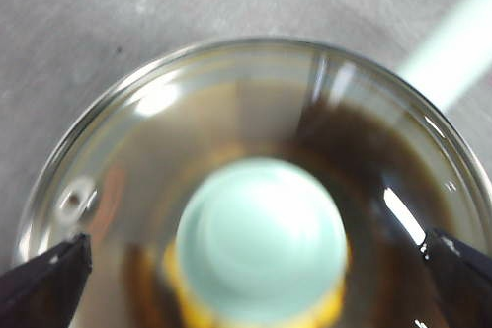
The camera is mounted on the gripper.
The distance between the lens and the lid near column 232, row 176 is 12 cm.
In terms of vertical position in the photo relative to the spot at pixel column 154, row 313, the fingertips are further up.
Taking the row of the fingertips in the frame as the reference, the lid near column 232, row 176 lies above it.
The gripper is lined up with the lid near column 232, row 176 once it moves 1 cm to the left and 2 cm up.
